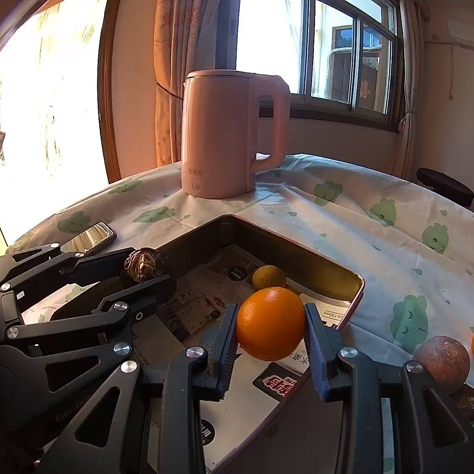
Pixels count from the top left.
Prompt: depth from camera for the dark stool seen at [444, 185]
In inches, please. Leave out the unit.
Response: 53.5

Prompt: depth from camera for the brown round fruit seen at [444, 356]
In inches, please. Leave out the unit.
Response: 3.9

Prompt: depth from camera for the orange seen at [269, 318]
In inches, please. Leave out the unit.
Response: 3.8

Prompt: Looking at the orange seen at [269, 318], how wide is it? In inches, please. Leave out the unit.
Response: 1.3

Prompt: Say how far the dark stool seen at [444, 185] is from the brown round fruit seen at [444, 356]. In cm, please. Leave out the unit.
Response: 192.3

